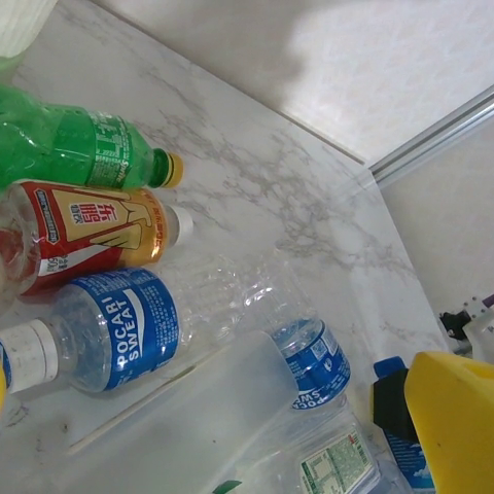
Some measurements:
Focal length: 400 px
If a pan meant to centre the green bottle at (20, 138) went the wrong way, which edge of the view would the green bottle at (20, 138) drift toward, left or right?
left
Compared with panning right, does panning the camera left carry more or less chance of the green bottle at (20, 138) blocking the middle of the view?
more
